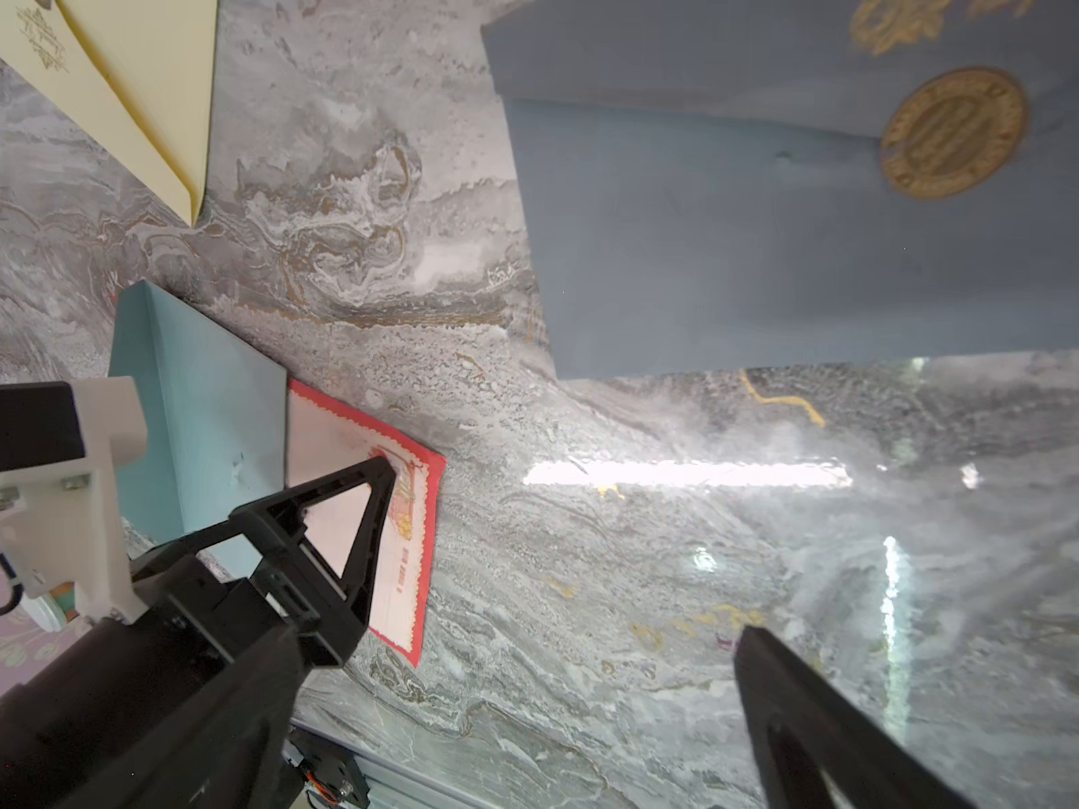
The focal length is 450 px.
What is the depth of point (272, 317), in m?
0.236
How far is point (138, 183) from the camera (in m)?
0.243
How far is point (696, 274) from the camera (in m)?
0.142
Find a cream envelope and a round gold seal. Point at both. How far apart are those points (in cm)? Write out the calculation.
Cream envelope: pixel (118, 60), depth ≈ 21.0 cm
Round gold seal: pixel (954, 130), depth ≈ 10.6 cm
Gap across the image ≈ 29.9 cm
Depth gap = 21.0 − 10.6 = 10.4 cm
Distance = √(gap across the image² + depth gap²) = √(29.9² + 10.4²) = 31.7 cm
